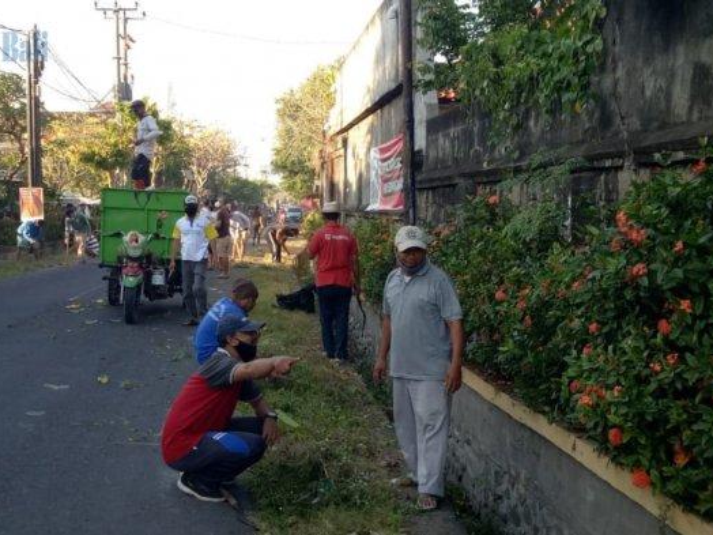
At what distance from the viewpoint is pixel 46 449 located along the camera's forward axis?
20.2 ft

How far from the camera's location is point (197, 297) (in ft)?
41.1

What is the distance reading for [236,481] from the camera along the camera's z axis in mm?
5795

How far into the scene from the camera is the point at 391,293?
574cm

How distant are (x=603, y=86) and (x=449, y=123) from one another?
461cm

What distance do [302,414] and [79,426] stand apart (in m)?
1.87

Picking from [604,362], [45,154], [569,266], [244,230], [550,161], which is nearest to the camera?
[604,362]

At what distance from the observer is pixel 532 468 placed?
4.73 metres

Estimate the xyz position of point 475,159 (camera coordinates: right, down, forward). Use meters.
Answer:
(1.35, -1.22, 9.68)

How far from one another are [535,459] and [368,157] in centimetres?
1630

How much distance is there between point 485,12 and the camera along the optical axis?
1114cm

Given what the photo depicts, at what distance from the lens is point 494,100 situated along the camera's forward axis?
860 centimetres

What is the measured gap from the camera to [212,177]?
239 feet

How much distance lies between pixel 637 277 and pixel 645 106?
101 inches

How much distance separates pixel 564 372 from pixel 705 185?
121cm

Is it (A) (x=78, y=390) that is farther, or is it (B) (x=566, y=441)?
(A) (x=78, y=390)

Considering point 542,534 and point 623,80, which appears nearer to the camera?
point 542,534

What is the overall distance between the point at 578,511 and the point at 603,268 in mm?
1190

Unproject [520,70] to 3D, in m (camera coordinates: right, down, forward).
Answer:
(1.48, -1.78, 7.70)

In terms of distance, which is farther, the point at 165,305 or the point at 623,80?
the point at 165,305

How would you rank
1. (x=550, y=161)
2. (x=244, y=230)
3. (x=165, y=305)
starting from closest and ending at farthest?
1. (x=550, y=161)
2. (x=165, y=305)
3. (x=244, y=230)

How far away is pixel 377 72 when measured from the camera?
18.1 meters

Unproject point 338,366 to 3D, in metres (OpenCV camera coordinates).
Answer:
(-0.21, 1.13, 9.62)
